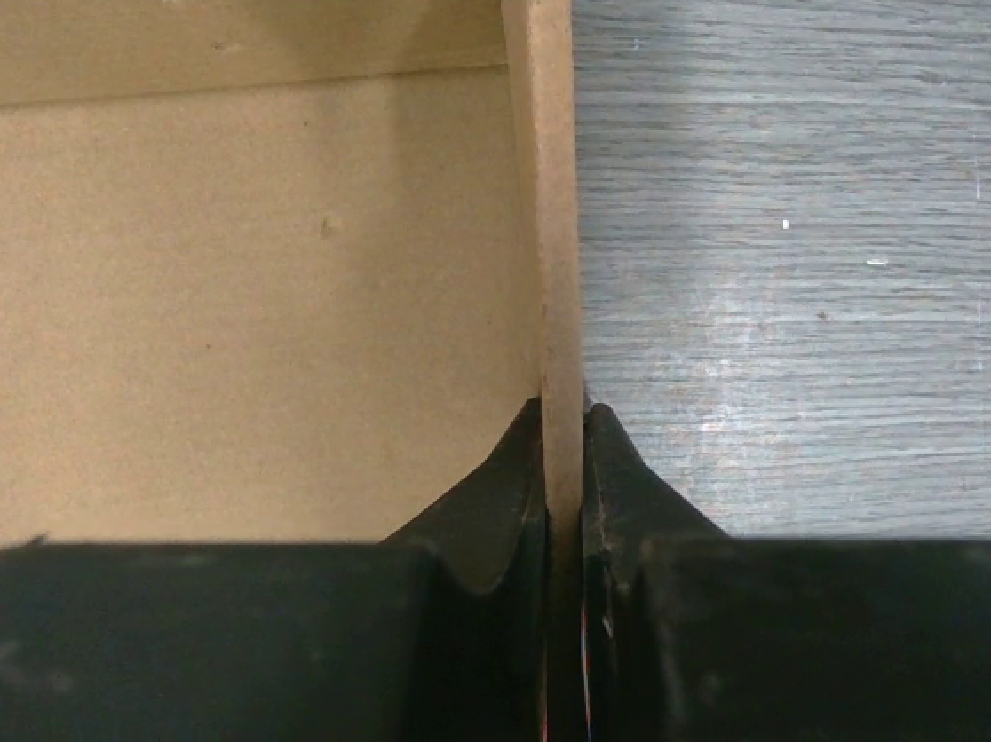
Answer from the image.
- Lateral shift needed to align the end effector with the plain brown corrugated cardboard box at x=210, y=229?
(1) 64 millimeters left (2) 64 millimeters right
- 1
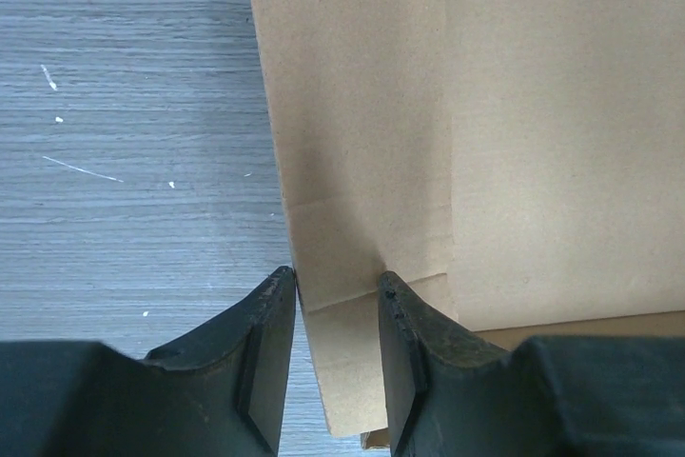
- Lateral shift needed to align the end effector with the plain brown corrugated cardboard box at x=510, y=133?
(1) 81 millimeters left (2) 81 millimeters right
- 2
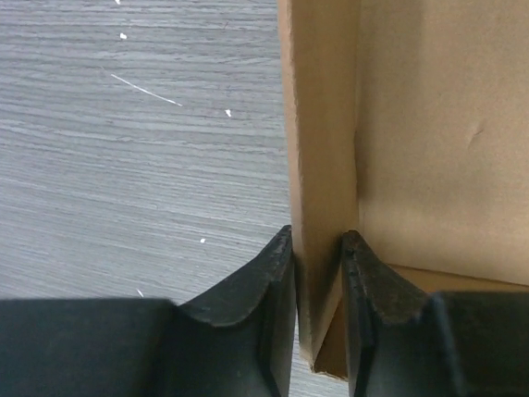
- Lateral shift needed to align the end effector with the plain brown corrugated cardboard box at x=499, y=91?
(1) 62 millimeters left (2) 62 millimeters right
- 2
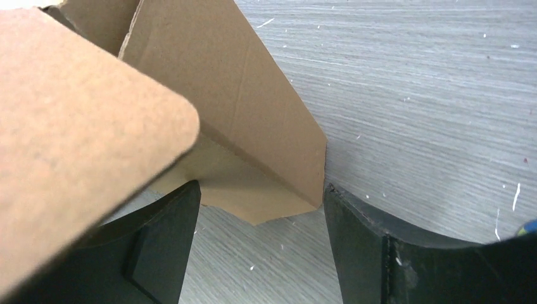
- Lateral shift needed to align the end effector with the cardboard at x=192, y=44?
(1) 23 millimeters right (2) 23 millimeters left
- 2
